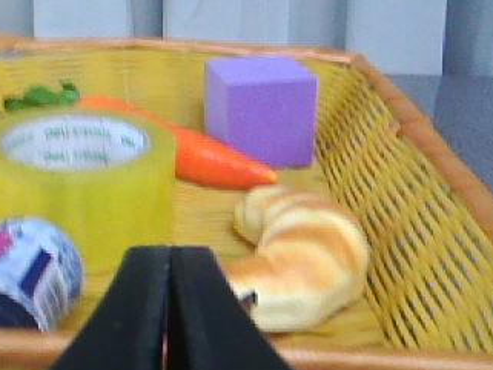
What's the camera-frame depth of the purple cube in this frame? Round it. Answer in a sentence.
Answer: The depth is 47 cm.
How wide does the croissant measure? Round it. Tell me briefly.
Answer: Just about 5 cm.
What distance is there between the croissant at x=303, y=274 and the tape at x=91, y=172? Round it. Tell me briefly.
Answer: Somewhere around 11 cm.
